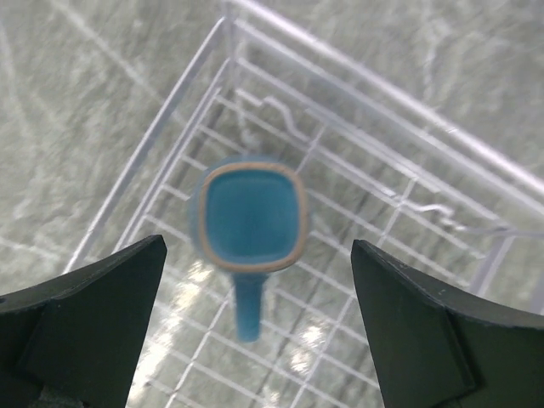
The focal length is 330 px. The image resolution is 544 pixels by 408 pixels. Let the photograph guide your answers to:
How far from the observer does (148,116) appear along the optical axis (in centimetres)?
29.6

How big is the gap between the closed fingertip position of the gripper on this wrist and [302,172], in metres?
0.17

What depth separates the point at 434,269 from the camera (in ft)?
1.02

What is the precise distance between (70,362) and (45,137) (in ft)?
0.90

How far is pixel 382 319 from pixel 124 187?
9.99 inches

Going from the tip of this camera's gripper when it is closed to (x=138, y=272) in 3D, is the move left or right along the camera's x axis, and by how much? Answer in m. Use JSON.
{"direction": "left", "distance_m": 0.042}

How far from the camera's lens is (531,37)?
1.067 ft

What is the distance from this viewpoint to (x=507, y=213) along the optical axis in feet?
1.04

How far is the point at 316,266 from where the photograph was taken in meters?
0.30

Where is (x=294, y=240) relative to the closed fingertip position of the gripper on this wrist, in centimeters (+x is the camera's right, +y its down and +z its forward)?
(1.7, -0.1, 0.7)

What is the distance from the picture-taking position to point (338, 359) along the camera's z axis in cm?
30.3

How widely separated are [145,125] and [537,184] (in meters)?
0.29

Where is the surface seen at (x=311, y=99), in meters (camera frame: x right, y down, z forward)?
(0.038, -0.098, 0.307)

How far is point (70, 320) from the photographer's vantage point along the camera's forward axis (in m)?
0.08

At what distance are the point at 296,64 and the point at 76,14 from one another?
0.659 ft

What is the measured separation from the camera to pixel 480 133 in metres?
0.32

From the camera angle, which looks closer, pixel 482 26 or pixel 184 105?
pixel 184 105

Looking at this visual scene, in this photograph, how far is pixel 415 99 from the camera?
315mm

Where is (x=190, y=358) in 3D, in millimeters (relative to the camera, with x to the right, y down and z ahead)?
(-71, 135, 293)

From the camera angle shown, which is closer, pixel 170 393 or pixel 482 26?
pixel 170 393

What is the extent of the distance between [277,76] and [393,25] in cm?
12.3

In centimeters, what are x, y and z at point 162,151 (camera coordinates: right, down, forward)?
(-9.6, -4.8, 29.6)

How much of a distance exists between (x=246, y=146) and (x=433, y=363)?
0.25m

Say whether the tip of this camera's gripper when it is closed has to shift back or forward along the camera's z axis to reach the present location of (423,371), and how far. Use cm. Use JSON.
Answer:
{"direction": "back", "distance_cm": 7.0}
